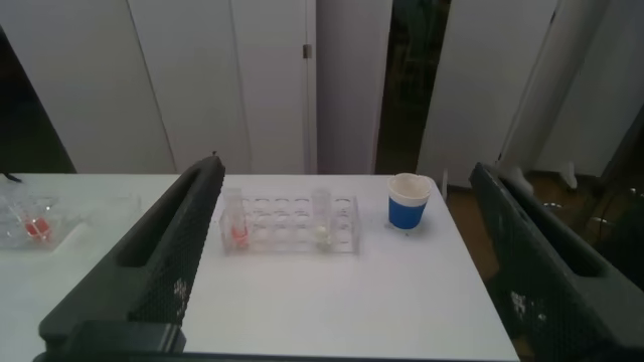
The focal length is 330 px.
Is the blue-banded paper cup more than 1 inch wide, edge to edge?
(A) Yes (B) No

A

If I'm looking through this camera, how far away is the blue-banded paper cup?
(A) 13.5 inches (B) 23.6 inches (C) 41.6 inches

B

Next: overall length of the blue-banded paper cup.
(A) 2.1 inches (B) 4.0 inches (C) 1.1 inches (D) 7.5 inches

B

